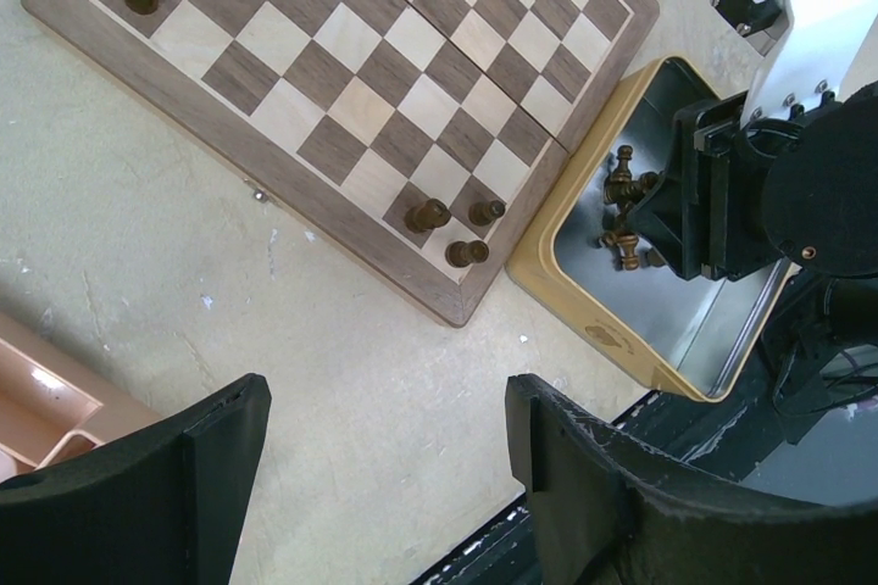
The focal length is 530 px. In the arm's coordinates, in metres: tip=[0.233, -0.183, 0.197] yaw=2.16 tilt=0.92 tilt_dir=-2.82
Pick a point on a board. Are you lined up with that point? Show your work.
Board: at (343, 98)
Where the gripper would land if lowered vertically: (308, 351)
Error right in the image ≈ 0.014 m
Error up in the image ≈ 0.148 m
Image right, in the arm's axes = (cos(yaw), sin(yaw)) = (cos(2.16), sin(2.16)) = (-0.556, 0.831)
Image up, in the arm's axes = (-sin(yaw), cos(yaw)) = (-0.831, -0.556)
Move = error right * image right + error up * image up = 0.014 * (-0.556, 0.831) + 0.148 * (-0.831, -0.556) = (-0.131, -0.071) m
New position = tip + move = (0.233, -0.183) + (-0.131, -0.071) = (0.102, -0.254) m
Distance to move = sqrt((-0.131)^2 + (-0.071)^2) = 0.149 m
Lined up (within 0.02 m)? 0.149 >= 0.02, so no
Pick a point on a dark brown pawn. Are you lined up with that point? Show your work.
Dark brown pawn: at (465, 252)
Where the gripper would land if lowered vertically: (308, 351)
Error right in the image ≈ 0.083 m
Error up in the image ≈ 0.059 m
Image right, in the arm's axes = (cos(yaw), sin(yaw)) = (cos(2.16), sin(2.16)) = (-0.556, 0.831)
Image up, in the arm's axes = (-sin(yaw), cos(yaw)) = (-0.831, -0.556)
Move = error right * image right + error up * image up = 0.083 * (-0.556, 0.831) + 0.059 * (-0.831, -0.556) = (-0.095, 0.036) m
New position = tip + move = (0.233, -0.183) + (-0.095, 0.036) = (0.138, -0.147) m
Distance to move = sqrt((-0.095)^2 + 0.036^2) = 0.102 m
Lined up (within 0.02 m)? 0.102 >= 0.02, so no
